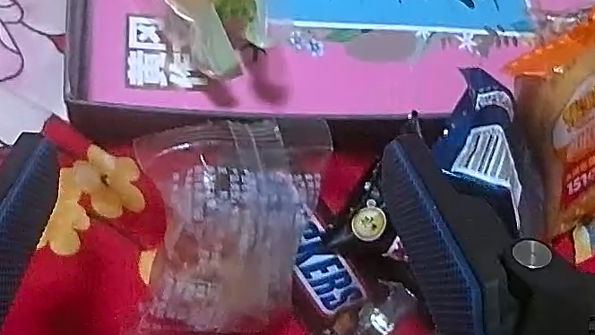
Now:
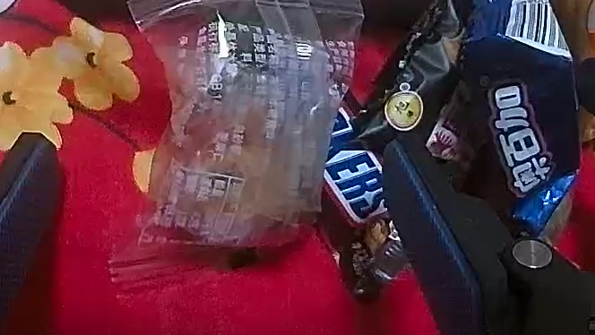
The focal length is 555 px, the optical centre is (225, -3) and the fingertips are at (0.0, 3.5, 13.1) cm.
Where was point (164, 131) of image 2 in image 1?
[160, 244]
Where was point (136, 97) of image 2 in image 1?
[142, 209]
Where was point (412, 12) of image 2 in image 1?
[381, 139]
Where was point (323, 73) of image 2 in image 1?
[290, 202]
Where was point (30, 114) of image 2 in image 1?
[54, 222]
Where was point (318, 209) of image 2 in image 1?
[288, 305]
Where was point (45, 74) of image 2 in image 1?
[67, 190]
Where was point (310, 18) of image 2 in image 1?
[282, 155]
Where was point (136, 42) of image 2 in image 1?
[141, 169]
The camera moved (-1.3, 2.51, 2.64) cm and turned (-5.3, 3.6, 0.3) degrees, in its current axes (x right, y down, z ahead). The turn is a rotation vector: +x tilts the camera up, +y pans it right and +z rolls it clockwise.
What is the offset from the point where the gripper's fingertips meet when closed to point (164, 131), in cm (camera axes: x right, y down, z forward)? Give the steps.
Same point in image 1: (160, 244)
Lens distortion: too large to triangulate
Estimated depth ≈ 11.9 cm
Right of the camera ≈ -1.4 cm
Down from the camera ≈ 3.0 cm
Offset = (right, down, depth) - fingertips = (-1.4, 3.0, 11.9) - (0.0, 3.5, 13.1) = (-1.4, -0.5, -1.2) cm
Would closing now pinch that exact spot? yes
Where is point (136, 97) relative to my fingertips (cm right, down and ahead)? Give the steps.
Same point in image 1: (142, 209)
Lens distortion: too large to triangulate
Estimated depth ≈ 13.9 cm
Right of the camera = (x - centre x) · depth / focal length = (136 - 225) · 13.9 / 555 = -2.2 cm
Down from the camera = (y - centre y) · depth / focal length = (97 - (-3)) · 13.9 / 555 = 2.5 cm
Offset = (right, down, depth) - fingertips = (-2.2, 2.5, 13.9) - (0.0, 3.5, 13.1) = (-2.2, -1.0, 0.8) cm
Would closing now pinch that exact spot? maybe
